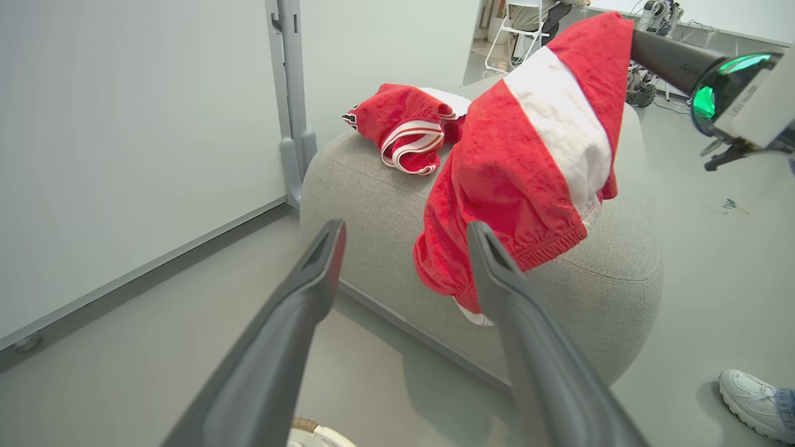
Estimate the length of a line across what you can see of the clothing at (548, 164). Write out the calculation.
True size ≈ 11.7 cm
Endpoints: (464, 125), (614, 195)
Size in the image = √((614 − 464)² + (195 − 125)²) = 166 px
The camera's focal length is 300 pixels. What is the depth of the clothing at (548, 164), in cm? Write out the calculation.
Depth = focal length × true size / size in the image = 300 × 11.7 / 166 = 21.1 cm
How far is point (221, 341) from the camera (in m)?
0.551
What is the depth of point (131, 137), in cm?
48.5
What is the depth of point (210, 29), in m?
0.518
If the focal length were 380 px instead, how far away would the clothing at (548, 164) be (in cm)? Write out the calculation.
Depth = focal length × true size / size in the image = 380 × 11.7 / 166 = 26.8 cm
